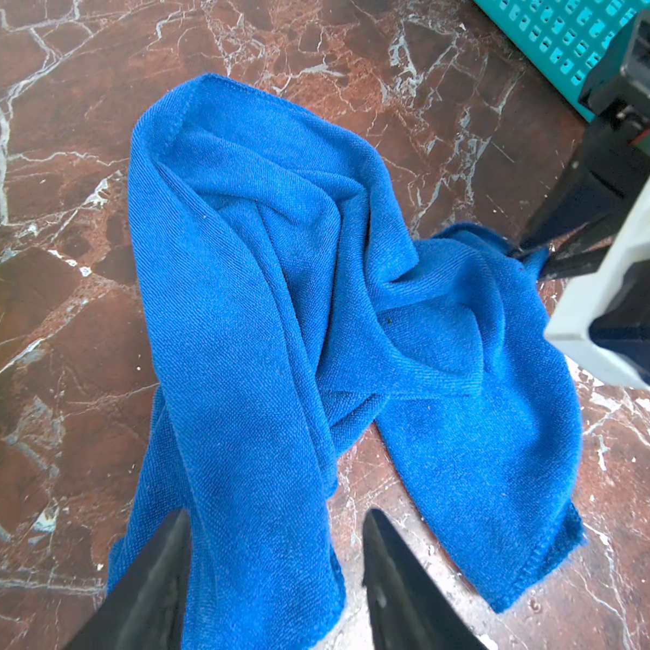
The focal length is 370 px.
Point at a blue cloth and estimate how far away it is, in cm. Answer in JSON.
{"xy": [321, 326], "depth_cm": 18.8}
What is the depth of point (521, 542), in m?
0.177
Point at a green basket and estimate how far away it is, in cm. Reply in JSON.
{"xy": [563, 32], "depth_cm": 24.1}
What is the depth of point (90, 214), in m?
0.219
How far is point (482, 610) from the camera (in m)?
0.181
